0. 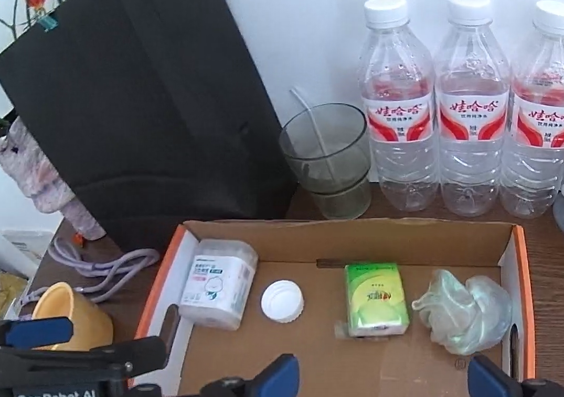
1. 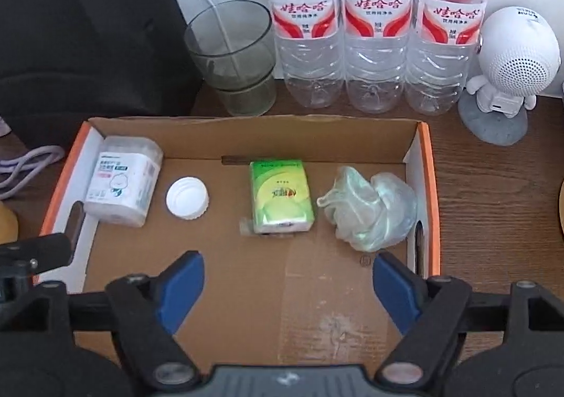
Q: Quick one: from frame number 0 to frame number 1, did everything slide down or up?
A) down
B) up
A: B
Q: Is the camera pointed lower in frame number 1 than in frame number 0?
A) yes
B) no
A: A
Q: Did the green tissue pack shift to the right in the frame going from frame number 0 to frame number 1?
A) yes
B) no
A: B
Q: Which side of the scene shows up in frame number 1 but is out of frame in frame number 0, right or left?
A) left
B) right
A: B
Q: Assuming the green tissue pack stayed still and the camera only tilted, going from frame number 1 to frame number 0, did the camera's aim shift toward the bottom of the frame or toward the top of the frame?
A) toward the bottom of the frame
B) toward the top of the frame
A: B
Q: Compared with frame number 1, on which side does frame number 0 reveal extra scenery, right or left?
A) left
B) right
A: A
